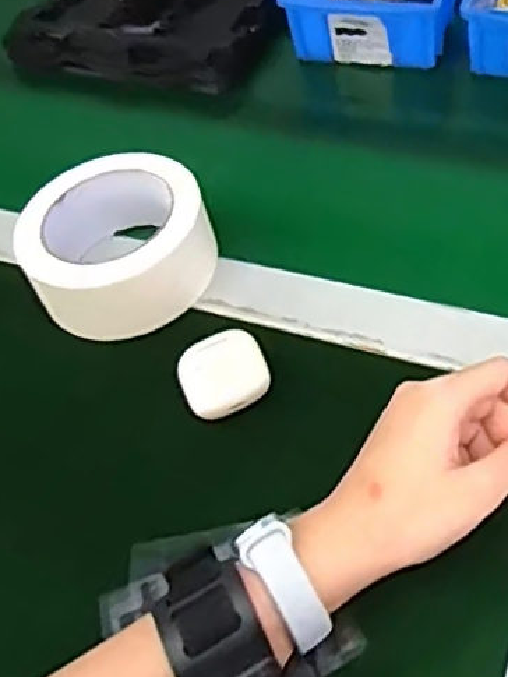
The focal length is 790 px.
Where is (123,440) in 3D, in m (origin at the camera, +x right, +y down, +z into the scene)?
(-0.076, 0.057, 0.522)

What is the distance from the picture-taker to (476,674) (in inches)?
14.18

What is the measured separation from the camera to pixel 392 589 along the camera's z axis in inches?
15.26

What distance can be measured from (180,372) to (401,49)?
0.33 metres

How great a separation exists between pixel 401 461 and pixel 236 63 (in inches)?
16.32

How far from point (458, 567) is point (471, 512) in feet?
0.13

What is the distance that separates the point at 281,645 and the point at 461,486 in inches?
3.86

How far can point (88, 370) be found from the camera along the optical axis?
52.1cm

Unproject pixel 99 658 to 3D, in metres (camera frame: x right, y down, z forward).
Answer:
(-0.057, 0.122, 0.358)

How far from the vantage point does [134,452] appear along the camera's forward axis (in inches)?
20.51

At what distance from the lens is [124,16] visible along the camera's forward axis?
71.7cm

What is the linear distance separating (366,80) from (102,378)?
0.33m

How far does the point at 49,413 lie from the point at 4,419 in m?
0.02

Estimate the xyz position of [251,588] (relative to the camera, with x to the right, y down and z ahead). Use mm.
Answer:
(2, 98, 350)

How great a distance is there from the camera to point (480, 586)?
0.38 metres

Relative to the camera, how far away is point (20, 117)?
1173mm

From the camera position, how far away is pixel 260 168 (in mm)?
809

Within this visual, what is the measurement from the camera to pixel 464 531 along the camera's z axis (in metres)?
0.36
